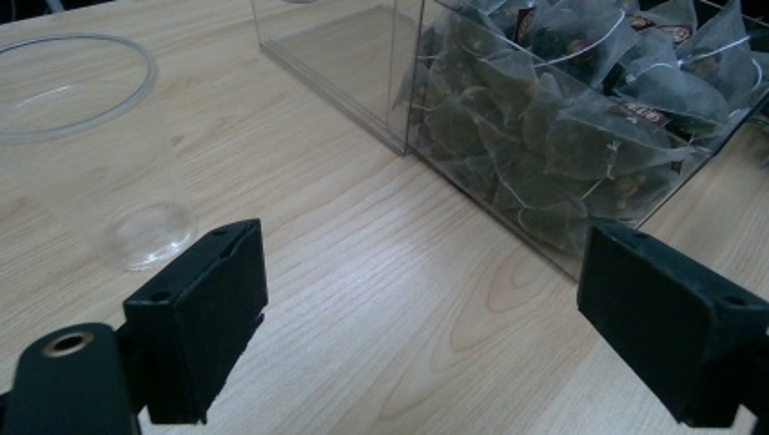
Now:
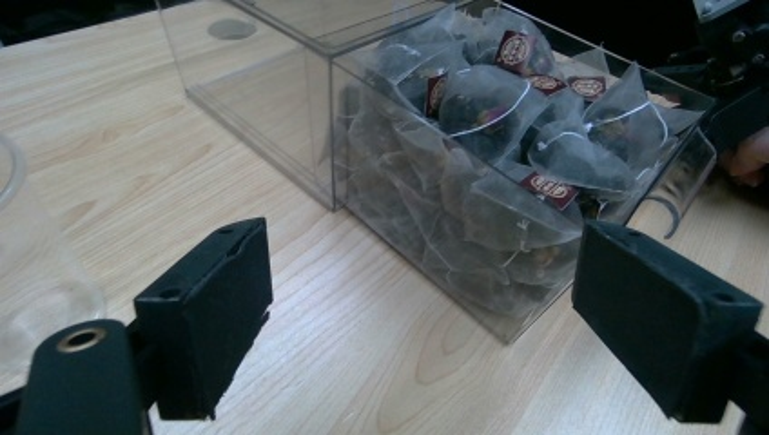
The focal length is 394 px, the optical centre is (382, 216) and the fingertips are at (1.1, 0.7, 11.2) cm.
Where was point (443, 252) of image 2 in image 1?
[517, 189]
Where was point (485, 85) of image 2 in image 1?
[575, 17]
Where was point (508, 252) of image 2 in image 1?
[590, 182]
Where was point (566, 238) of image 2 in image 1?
[660, 158]
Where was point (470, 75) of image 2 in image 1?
[561, 6]
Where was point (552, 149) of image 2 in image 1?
[642, 80]
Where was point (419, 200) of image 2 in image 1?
[499, 135]
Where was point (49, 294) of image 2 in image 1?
[149, 210]
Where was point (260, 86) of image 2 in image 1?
[331, 42]
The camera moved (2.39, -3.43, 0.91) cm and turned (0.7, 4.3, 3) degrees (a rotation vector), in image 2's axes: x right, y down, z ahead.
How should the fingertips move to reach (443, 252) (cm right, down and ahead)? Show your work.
Match in image 1: (517, 189)
Lens distortion: small
Corrected for the turn = (517, 189) rotated by (-0.7, -4.3, -3) degrees = (483, 188)
Parallax in y = 188 − 252 = -64 px
Pixels from centre = 188 − 216 = -28 px
Depth = (focal length × move down − pixels from centre × move ahead) ÷ parallax = (394 × (-3.43) − (-28) × 0.91) ÷ (-64) = (-1351.42 − (-25.48)) ÷ (-64) = -1325.94 ÷ (-64) = 20.7 cm
Right of the camera = (x − centre x) × depth ÷ focal length = (443 − 382) × 20.7 ÷ 394 = 3.2 cm
Down from the camera = (y − centre y) × depth ÷ focal length = (252 − 216) × 20.7 ÷ 394 = 1.9 cm
Offset = (right, down, depth) − fingertips = (3.2, 1.9, 20.7) − (1.1, 0.7, 11.2) = (2.1, 1.2, 9.5) cm
Between the fingers? no
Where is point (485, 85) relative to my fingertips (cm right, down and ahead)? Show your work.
Match in image 1: (575, 17)
Lens distortion: small
Corrected for the turn = (575, 17) rotated by (-0.7, -4.3, -3) degrees = (529, 21)
Parallax in y = 21 − 85 = -64 px
Pixels from centre = 21 − 216 = -195 px
Depth = (focal length × move down − pixels from centre × move ahead) ÷ parallax = (394 × (-3.43) − (-195) × 0.91) ÷ (-64) = (-1351.42 − (-177.45)) ÷ (-64) = -1173.97 ÷ (-64) = 18.3 cm
Right of the camera = (x − centre x) × depth ÷ focal length = (485 − 382) × 18.3 ÷ 394 = 4.8 cm
Down from the camera = (y − centre y) × depth ÷ focal length = (85 − 216) × 18.3 ÷ 394 = -6.1 cm
Offset = (right, down, depth) − fingertips = (4.8, -6.1, 18.3) − (1.1, 0.7, 11.2) = (3.7, -6.8, 7.1) cm
Between the fingers? no
